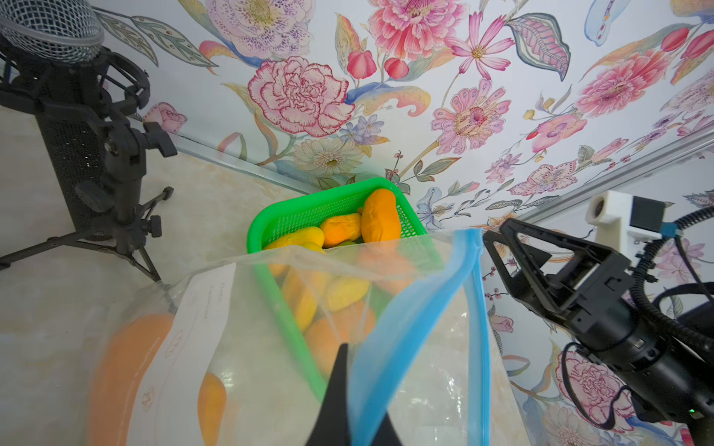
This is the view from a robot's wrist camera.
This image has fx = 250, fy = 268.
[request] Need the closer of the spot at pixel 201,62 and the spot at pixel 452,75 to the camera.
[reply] The spot at pixel 201,62
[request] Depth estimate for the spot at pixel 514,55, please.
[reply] 37.4 cm
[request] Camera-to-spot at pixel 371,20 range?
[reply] 31.5 cm
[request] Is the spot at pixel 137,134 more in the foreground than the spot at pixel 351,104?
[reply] Yes
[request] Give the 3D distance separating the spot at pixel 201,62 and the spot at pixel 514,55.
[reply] 44.7 cm
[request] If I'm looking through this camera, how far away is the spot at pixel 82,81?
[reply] 17.6 cm
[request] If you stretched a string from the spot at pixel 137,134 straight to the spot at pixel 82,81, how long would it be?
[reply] 5.8 cm
